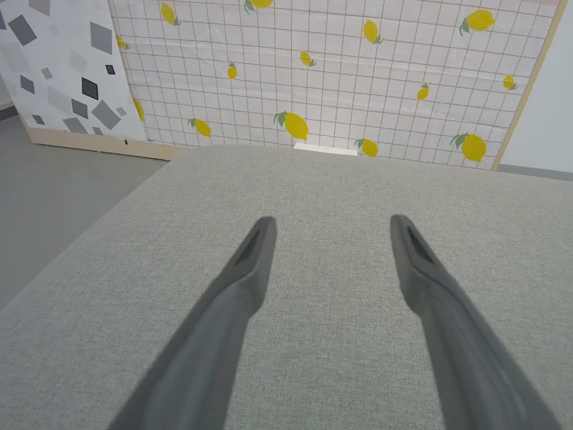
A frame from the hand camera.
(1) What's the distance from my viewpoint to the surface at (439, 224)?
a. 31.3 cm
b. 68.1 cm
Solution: a. 31.3 cm
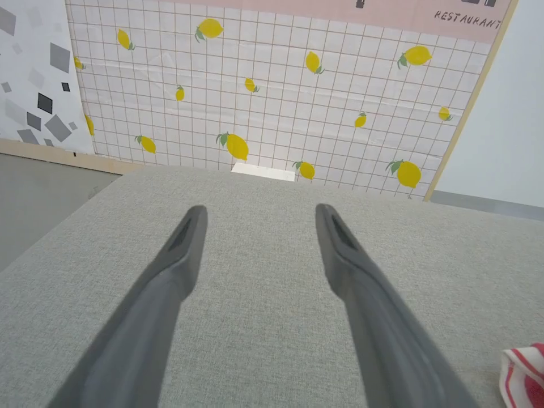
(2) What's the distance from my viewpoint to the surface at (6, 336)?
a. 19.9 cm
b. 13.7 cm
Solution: a. 19.9 cm
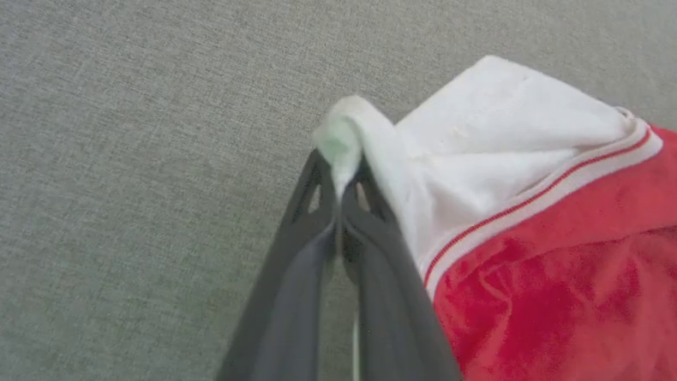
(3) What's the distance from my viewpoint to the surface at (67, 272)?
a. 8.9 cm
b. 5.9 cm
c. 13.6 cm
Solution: c. 13.6 cm
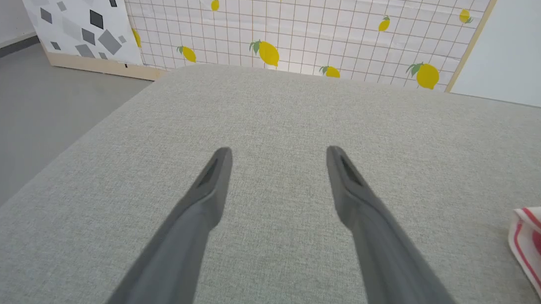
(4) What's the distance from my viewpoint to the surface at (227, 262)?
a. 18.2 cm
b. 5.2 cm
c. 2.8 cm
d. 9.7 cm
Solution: a. 18.2 cm
